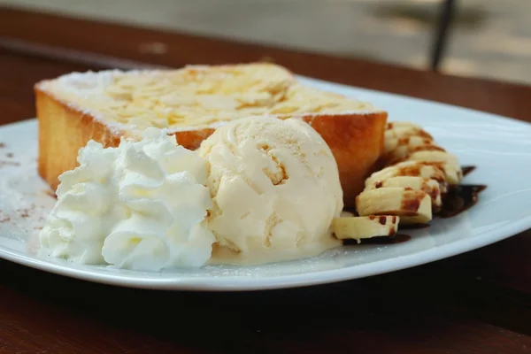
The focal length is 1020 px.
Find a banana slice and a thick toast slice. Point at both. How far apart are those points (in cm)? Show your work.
Banana slice: at (410, 172), depth ≈ 37.7 cm
Thick toast slice: at (199, 113), depth ≈ 39.7 cm
Difference in the image plane ≈ 8.2 cm
Depth difference = 39.7 − 37.7 = 2.0 cm
Distance = √(difference in the image plane² + depth difference²) = √(8.2² + 2.0²) = 8.4 cm
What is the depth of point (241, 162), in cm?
33.5
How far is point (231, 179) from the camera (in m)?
0.330
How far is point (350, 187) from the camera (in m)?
0.399
